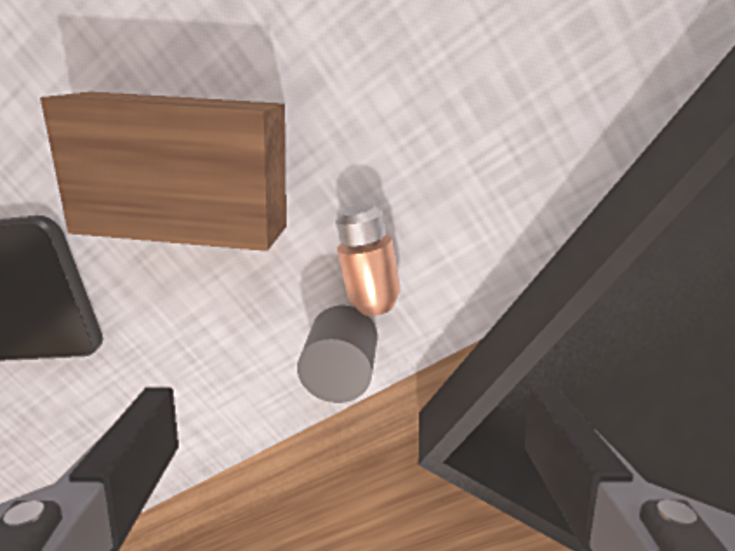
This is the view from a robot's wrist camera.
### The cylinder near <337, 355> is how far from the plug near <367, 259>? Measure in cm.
~4.1 cm.

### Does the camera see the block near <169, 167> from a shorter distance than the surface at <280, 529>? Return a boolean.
True

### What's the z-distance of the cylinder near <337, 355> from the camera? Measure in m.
~0.200 m.

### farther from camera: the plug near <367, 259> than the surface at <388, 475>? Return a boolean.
False

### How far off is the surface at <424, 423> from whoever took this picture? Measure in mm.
~230 mm.

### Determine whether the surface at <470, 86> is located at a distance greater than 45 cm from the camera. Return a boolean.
False

